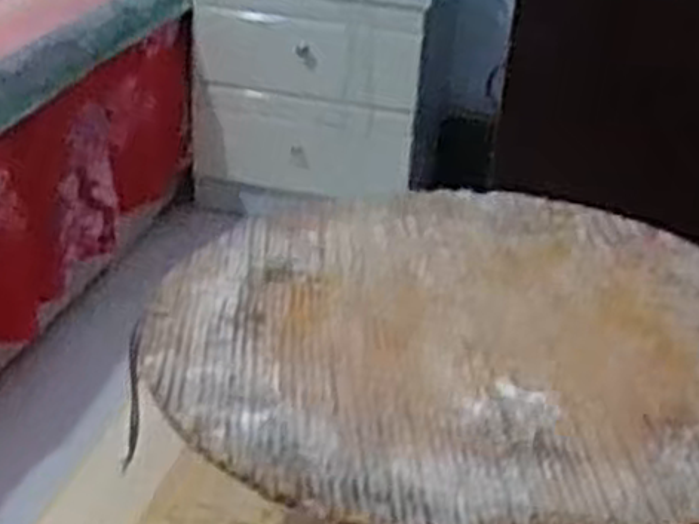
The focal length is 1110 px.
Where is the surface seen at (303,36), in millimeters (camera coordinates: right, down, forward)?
(-84, -417, 2080)

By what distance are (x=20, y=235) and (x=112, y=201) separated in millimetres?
282

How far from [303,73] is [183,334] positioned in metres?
1.561

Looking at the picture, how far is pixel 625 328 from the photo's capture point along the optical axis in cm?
60.7

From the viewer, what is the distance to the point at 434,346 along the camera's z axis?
581mm

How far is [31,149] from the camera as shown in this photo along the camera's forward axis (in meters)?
1.616

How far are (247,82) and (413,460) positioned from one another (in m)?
1.695

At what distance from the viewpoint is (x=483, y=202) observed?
2.500 feet

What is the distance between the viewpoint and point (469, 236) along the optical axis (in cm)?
70.7

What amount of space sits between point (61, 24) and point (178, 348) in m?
1.187

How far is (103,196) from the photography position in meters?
1.827

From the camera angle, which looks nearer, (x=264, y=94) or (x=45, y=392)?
(x=45, y=392)

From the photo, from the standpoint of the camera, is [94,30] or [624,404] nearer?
[624,404]

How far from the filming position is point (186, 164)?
7.171ft

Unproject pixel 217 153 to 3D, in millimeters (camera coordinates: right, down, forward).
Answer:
(-254, -208, 2162)

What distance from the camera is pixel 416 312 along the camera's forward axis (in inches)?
24.20

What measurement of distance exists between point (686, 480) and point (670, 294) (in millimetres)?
184

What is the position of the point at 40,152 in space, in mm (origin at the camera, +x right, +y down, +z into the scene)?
(-446, -158, 1635)

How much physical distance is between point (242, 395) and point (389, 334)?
3.78 inches

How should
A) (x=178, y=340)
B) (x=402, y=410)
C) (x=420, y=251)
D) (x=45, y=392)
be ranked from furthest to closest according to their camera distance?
(x=45, y=392)
(x=420, y=251)
(x=178, y=340)
(x=402, y=410)

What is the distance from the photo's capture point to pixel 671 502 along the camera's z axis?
0.470 metres

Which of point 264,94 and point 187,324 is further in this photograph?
point 264,94

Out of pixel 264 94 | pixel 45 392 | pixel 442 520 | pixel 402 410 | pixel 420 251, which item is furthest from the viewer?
pixel 264 94
